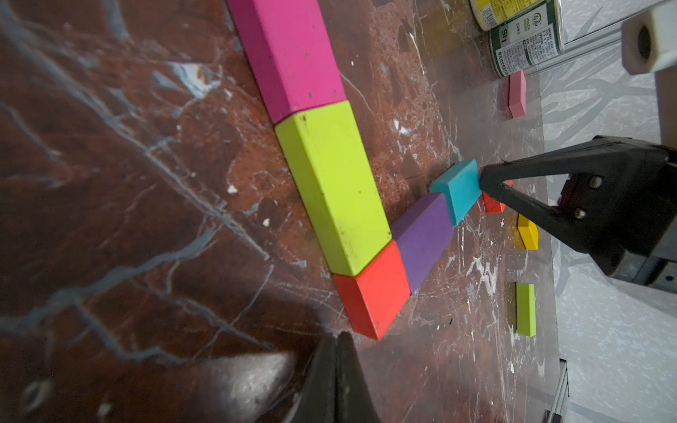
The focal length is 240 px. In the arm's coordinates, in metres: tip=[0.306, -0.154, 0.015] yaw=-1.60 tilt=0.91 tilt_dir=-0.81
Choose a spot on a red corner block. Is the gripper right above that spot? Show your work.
Red corner block: at (374, 293)
Where the gripper would land: (327, 340)
Offset right in the image: about 0.013 m
Offset up in the image: about 0.018 m
Image right, in the arm's axes = (cos(yaw), sin(yaw)) = (cos(-1.60), sin(-1.60)) = (-0.029, -1.000)
Image up, in the arm's axes = (-sin(yaw), cos(yaw)) = (1.000, -0.029)
Move = offset right * image right + offset up * image up = 0.013 * (-0.029, -1.000) + 0.018 * (1.000, -0.029) = (0.018, -0.014) m
Goal = tip + move = (0.306, -0.154) + (0.018, -0.014) = (0.324, -0.168) m
Length of the move = sqrt(0.018^2 + (-0.014)^2) = 0.023 m
Lined up (within 0.02 m)? 0.023 >= 0.02, so no
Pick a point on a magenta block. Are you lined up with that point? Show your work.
Magenta block: at (280, 27)
Where the gripper would land: (327, 340)
Offset right in the image: about -0.035 m
Offset up in the image: about 0.102 m
Image right, in the arm's axes = (cos(yaw), sin(yaw)) = (cos(-1.60), sin(-1.60)) = (-0.029, -1.000)
Image up, in the arm's axes = (-sin(yaw), cos(yaw)) = (1.000, -0.029)
Move = offset right * image right + offset up * image up = -0.035 * (-0.029, -1.000) + 0.102 * (1.000, -0.029) = (0.103, 0.032) m
Goal = tip + move = (0.306, -0.154) + (0.103, 0.032) = (0.409, -0.122) m
Length of the move = sqrt(0.103^2 + 0.032^2) = 0.108 m
Lined up (within 0.02 m)? 0.108 >= 0.02, so no
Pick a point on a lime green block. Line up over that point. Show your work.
Lime green block: at (318, 135)
Where the gripper would land: (327, 340)
Offset right in the image: about -0.018 m
Offset up in the image: about 0.074 m
Image right, in the arm's axes = (cos(yaw), sin(yaw)) = (cos(-1.60), sin(-1.60)) = (-0.029, -1.000)
Image up, in the arm's axes = (-sin(yaw), cos(yaw)) = (1.000, -0.029)
Move = offset right * image right + offset up * image up = -0.018 * (-0.029, -1.000) + 0.074 * (1.000, -0.029) = (0.075, 0.016) m
Goal = tip + move = (0.306, -0.154) + (0.075, 0.016) = (0.381, -0.138) m
Length of the move = sqrt(0.075^2 + 0.016^2) = 0.077 m
Lined up before moving (within 0.02 m)? 0.077 >= 0.02, so no
